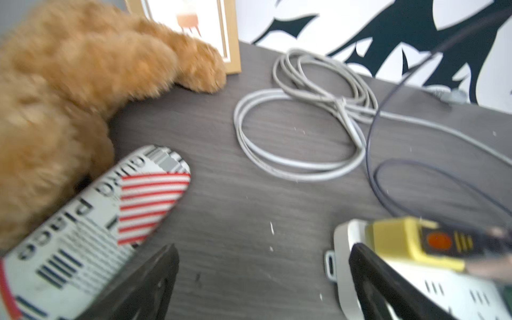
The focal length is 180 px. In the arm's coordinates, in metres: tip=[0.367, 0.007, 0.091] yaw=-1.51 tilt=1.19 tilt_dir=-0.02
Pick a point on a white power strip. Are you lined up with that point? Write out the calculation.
White power strip: pixel (468, 296)
Spot straight below the gripper: (245, 277)
Offset right in the picture ≈ 0.181 m
Offset up in the picture ≈ -0.013 m
Picture right, in the arm's axes = (cos(yaw), sin(yaw)) = (cos(-1.51), sin(-1.51)) = (0.061, -0.998)
Picture up, in the arm's axes = (-sin(yaw), cos(yaw)) = (0.998, 0.061)
Move = offset right × picture right + offset up × picture up = 0.181 × (0.061, -0.998) + (-0.013) × (0.998, 0.061) = (-0.002, -0.181) m
New position = tip + move = (0.367, 0.007) + (-0.002, -0.181) = (0.365, -0.174) m
Length of the move = √((-0.002)² + (-0.181)²) = 0.181 m
Lined up (within 0.02 m)? 0.181 ≥ 0.02, so no
